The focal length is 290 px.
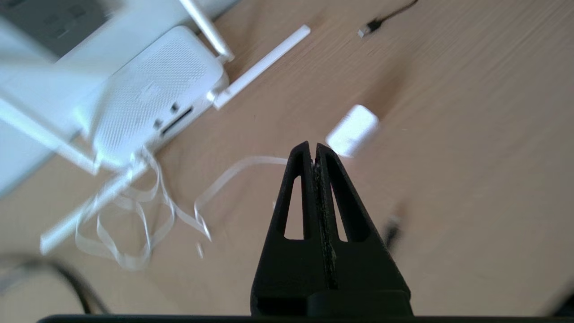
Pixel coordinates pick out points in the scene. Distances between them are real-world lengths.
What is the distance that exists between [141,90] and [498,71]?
48.6 centimetres

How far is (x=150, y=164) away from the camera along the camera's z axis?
1.389ft

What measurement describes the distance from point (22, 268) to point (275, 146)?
0.415 metres

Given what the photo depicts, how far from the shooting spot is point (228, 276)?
36.2 centimetres

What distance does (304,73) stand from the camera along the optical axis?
42.3cm

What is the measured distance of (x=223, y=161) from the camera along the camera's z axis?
408 mm

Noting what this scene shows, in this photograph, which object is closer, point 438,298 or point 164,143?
point 438,298

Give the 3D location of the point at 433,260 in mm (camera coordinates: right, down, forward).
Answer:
(164, 106, 324)

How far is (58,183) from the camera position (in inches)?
17.69

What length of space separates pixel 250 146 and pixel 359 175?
153 mm

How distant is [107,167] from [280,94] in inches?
11.15

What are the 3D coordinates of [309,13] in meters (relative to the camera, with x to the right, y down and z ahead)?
(0.034, -0.237, 0.451)

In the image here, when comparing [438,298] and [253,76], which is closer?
[438,298]

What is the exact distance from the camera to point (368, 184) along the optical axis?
36.0 centimetres

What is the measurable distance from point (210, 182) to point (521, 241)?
1.235ft

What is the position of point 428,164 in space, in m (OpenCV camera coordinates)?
(0.171, -0.001, 0.353)

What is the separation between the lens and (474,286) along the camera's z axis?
0.310 m

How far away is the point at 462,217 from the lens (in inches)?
12.99

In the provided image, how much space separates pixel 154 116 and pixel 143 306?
253 mm

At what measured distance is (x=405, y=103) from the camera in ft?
1.246
